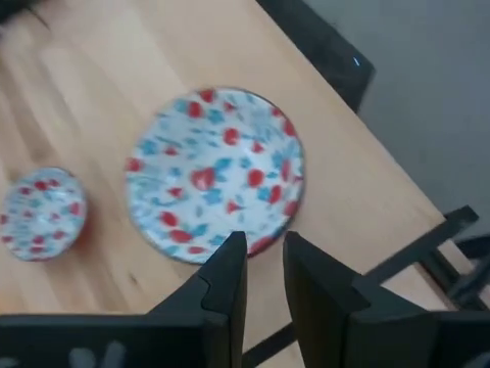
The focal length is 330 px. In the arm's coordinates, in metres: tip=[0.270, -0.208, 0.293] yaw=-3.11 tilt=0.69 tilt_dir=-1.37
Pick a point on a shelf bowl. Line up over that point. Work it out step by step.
Shelf bowl: pixel (214, 175)
Going straight down, the gripper lands at: (276, 280)
Gap right in the picture ≈ -0.044 m
Gap up in the picture ≈ 0.074 m
Picture right, in the arm's axes = (cos(yaw), sin(yaw)) = (cos(-3.11), sin(-3.11)) = (-1.000, -0.032)
Picture up, in the arm's axes = (-sin(yaw), cos(yaw)) = (0.032, -1.000)
Move = gap right × picture right + gap up × picture up = -0.044 × (-1.000, -0.032) + 0.074 × (0.032, -1.000) = (0.046, -0.073) m
Target = tip + move = (0.270, -0.208) + (0.046, -0.073) = (0.316, -0.281) m
Distance to move = √(0.046² + (-0.073)²) = 0.086 m
Lined up already (within 0.02 m)? 0.086 ≥ 0.02, so no
